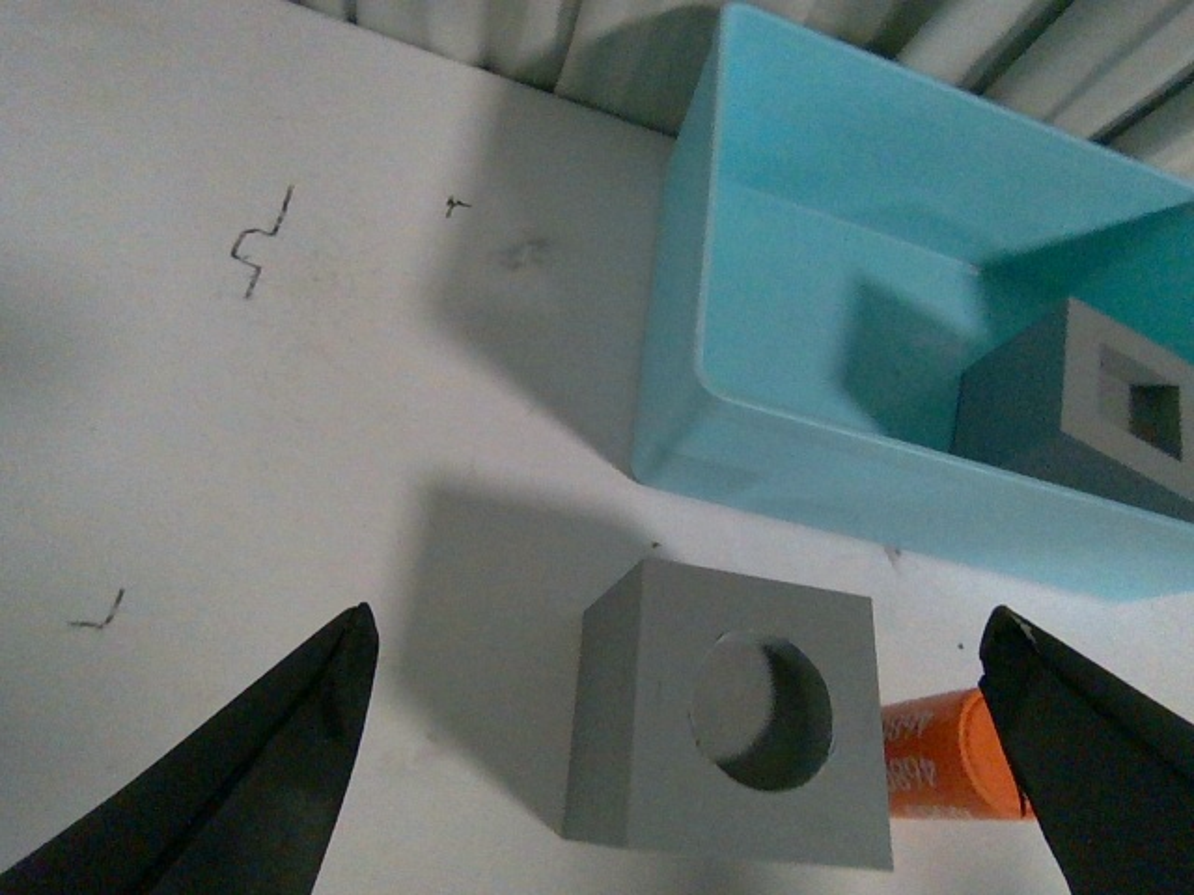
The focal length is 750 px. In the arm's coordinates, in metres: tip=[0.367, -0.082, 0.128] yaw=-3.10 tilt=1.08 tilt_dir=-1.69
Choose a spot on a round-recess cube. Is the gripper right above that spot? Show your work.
Round-recess cube: pixel (732, 731)
Where the gripper would land: (436, 791)
Offset right in the image ≈ 0.084 m
Offset up in the image ≈ 0.015 m
Image right, in the arm's axes = (cos(yaw), sin(yaw)) = (cos(-3.10), sin(-3.10)) = (-0.999, -0.042)
Image up, in the arm's axes = (-sin(yaw), cos(yaw)) = (0.042, -0.999)
Move = offset right × image right + offset up × image up = 0.084 × (-0.999, -0.042) + 0.015 × (0.042, -0.999) = (-0.083, -0.019) m
New position = tip + move = (0.367, -0.082) + (-0.083, -0.019) = (0.284, -0.101) m
Distance to move = √((-0.083)² + (-0.019)²) = 0.085 m
Lined up (within 0.02 m)? 0.085 ≥ 0.02, so no
